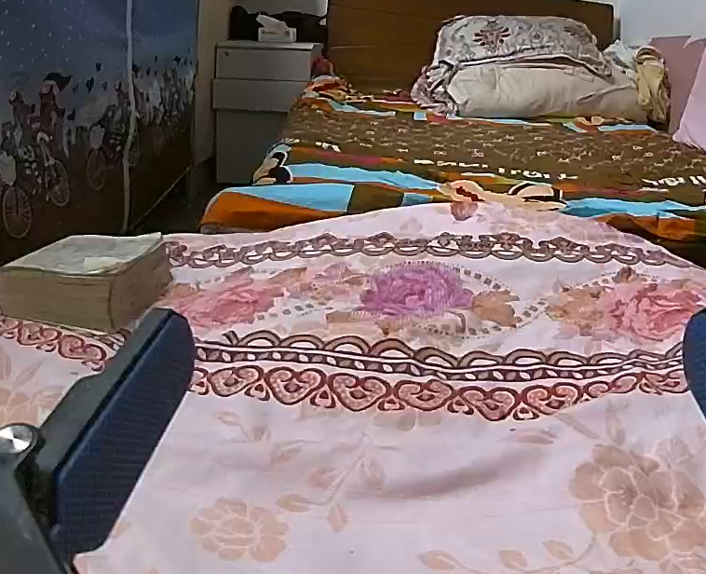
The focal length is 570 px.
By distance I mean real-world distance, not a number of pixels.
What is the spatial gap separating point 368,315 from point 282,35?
7.197 feet

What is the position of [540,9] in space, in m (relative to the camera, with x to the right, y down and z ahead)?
(0.878, -1.291, 2.372)

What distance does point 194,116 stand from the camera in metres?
2.028

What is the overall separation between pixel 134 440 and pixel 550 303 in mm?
320

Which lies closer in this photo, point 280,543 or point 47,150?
point 280,543

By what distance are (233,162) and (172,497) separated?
225.4cm

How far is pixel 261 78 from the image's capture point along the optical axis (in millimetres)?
2198

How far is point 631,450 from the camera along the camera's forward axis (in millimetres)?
214

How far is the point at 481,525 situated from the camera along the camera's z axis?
0.652 feet

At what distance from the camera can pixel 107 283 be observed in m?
0.327

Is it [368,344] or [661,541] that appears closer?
[661,541]

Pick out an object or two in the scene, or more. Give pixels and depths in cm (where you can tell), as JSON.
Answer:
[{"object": "bed", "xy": [498, 167]}, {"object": "thick old book", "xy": [84, 279], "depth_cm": 32.5}, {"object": "pink floral cloth", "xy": [405, 456], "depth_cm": 23.8}]

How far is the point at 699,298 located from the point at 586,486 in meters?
0.221

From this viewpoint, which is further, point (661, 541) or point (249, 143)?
point (249, 143)

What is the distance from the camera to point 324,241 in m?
0.458

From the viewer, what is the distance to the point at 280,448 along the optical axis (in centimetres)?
24.3

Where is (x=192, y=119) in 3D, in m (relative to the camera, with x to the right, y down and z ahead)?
(-0.567, -0.552, 1.873)

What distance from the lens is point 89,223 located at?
3.820ft
